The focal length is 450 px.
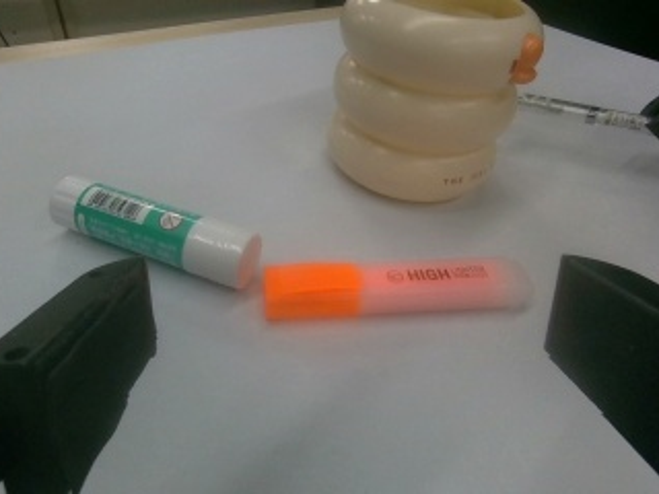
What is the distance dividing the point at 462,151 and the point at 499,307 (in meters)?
0.084

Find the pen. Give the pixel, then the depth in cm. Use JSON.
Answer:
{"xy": [581, 114], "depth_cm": 30.3}

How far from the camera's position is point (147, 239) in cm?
18.7

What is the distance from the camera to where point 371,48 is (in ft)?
0.687

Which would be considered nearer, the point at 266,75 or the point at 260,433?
the point at 260,433

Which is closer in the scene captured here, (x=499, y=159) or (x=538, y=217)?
(x=538, y=217)

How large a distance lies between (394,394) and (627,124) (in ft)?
0.840

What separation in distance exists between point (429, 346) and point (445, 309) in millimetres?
20

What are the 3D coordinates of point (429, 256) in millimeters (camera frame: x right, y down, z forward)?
(50, 5, 227)

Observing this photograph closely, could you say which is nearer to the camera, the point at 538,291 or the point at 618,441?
the point at 618,441

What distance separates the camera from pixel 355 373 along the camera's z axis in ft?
0.562

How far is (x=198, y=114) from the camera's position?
308mm

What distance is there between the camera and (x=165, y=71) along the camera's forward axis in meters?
0.353

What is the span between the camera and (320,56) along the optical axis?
0.413 metres

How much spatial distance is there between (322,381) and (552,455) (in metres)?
0.084

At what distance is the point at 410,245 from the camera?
0.759 ft

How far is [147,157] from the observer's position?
261mm

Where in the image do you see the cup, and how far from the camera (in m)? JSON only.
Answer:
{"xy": [431, 93], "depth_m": 0.214}

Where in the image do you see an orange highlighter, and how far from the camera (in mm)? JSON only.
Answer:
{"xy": [396, 287], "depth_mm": 189}

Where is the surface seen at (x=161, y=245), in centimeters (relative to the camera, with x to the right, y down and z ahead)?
(-7.1, 0.0, 18.6)
